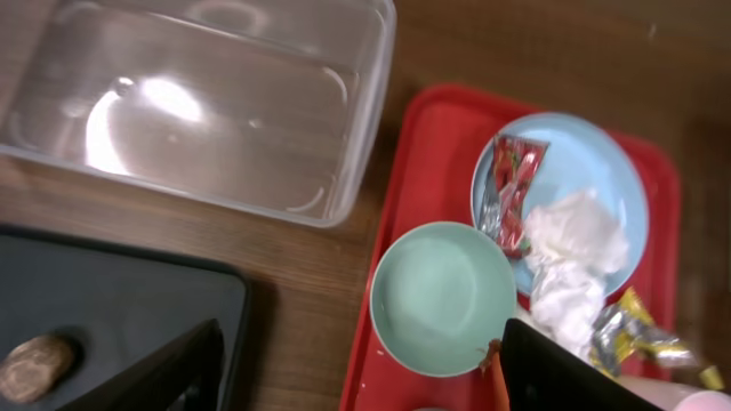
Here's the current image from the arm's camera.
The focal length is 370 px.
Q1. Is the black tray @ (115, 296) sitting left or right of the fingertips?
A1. Left.

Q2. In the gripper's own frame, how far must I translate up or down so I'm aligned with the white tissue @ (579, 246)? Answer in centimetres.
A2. Down: 9.5 cm.

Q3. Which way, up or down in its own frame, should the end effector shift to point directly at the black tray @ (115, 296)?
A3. Down.

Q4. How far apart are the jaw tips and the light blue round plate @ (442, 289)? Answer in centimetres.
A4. 25.4 cm.

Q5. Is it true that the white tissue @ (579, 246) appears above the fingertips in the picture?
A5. Yes.

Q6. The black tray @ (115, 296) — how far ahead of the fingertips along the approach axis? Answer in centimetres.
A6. 16.5 cm.

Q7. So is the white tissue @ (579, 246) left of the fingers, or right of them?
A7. Right.

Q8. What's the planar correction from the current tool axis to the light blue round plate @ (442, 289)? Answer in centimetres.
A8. Right: 7.0 cm, then down: 14.3 cm.

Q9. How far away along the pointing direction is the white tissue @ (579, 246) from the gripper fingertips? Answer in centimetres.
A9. 19.6 cm.

